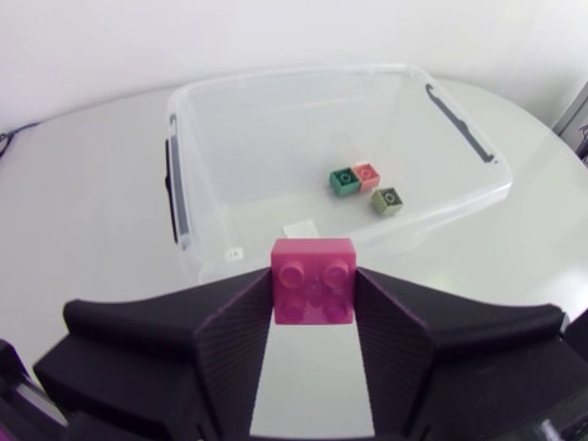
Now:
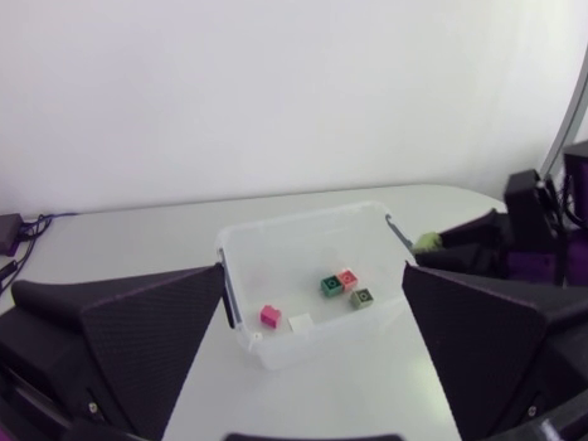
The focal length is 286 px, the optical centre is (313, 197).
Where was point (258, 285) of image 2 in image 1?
[240, 175]
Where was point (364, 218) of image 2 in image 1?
[395, 86]
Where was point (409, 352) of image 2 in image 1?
[446, 282]
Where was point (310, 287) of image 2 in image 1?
[315, 183]
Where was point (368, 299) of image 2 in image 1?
[396, 202]
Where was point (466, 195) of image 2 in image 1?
[499, 102]
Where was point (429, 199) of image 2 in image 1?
[461, 95]
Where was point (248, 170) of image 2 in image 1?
[238, 41]
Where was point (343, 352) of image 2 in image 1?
hidden
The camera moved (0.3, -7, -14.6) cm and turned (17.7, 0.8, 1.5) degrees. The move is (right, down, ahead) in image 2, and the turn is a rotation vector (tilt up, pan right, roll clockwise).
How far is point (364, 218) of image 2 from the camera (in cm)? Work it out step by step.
Same point in image 1: (395, 86)
Lens distortion: too large to triangulate
Depth by eye: about 49.3 cm
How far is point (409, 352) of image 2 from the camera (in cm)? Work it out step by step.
Same point in image 1: (446, 282)
Lens distortion: too large to triangulate
Depth by eye: about 43.8 cm
